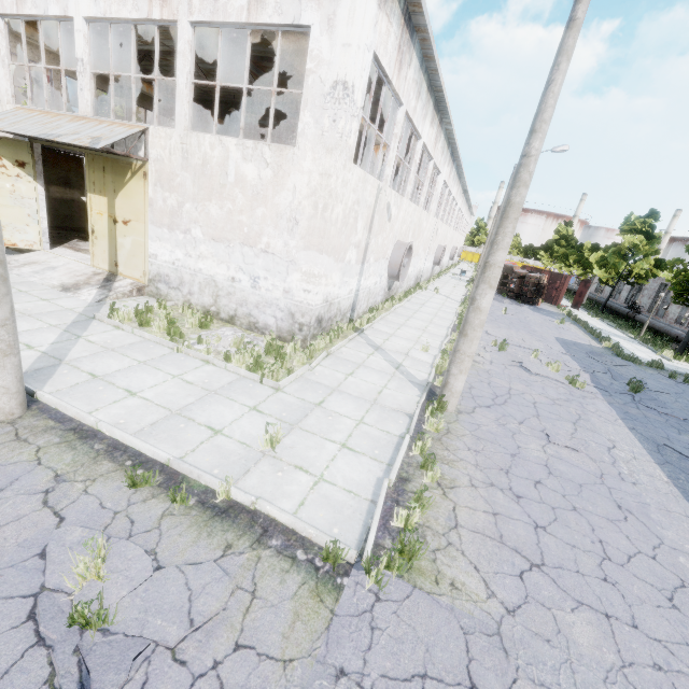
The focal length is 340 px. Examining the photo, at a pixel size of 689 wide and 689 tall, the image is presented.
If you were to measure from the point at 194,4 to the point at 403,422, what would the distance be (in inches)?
473

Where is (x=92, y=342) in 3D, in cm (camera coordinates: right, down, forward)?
(-605, -4, 825)

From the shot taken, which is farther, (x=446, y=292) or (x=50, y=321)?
(x=446, y=292)

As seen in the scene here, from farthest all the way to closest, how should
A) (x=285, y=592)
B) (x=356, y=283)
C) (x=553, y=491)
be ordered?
(x=356, y=283) → (x=553, y=491) → (x=285, y=592)

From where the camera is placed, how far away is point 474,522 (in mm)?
5277

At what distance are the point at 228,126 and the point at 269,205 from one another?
20189 millimetres

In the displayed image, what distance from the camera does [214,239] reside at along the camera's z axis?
1070 cm

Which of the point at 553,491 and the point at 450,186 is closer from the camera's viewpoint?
the point at 553,491

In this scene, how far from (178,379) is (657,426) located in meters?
13.4

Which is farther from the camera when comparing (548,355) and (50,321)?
(548,355)

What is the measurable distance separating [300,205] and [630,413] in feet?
39.1

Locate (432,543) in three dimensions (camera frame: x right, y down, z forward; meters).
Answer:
(1.21, 2.75, 4.77)

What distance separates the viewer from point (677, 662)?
12.8 ft

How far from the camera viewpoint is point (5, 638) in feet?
9.73

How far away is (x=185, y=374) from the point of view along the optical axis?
7746 millimetres

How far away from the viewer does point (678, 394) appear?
45.7 ft

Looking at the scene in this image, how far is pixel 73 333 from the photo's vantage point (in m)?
8.53

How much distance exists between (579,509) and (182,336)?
9.72 m

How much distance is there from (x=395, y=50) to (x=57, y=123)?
10669mm

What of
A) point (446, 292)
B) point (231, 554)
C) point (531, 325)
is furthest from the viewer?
point (446, 292)

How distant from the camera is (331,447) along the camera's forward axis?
20.7ft

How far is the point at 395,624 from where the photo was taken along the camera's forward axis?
12.1 ft

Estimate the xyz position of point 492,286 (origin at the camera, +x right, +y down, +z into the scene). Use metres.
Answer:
(3.23, -1.26, 7.51)
